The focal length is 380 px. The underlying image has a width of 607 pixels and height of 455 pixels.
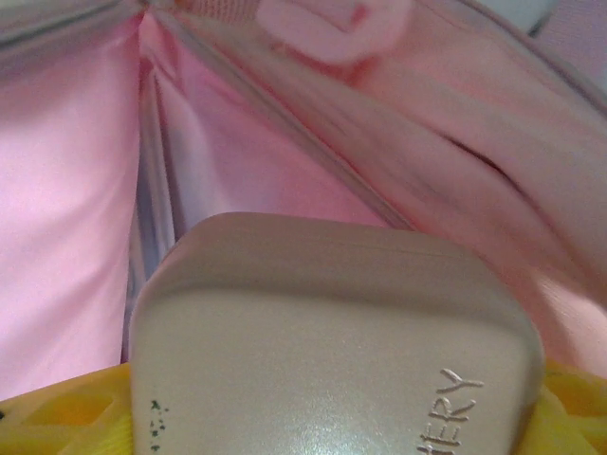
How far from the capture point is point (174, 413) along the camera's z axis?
0.203 ft

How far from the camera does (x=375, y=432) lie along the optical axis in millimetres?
61

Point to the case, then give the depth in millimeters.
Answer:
[332,332], 57 millimeters

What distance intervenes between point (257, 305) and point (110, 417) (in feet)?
0.106

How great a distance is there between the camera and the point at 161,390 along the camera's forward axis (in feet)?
0.201

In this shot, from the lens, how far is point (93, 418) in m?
0.064

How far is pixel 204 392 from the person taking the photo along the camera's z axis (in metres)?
0.061

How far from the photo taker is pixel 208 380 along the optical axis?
0.199 ft

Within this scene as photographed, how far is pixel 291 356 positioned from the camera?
0.058 metres

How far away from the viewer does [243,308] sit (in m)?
0.058

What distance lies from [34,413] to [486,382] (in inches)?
2.97

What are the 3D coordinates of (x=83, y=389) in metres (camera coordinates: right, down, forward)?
(-0.042, 0.030, 0.071)

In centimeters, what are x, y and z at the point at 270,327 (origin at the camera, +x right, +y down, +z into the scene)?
(-0.5, 1.5, 5.8)
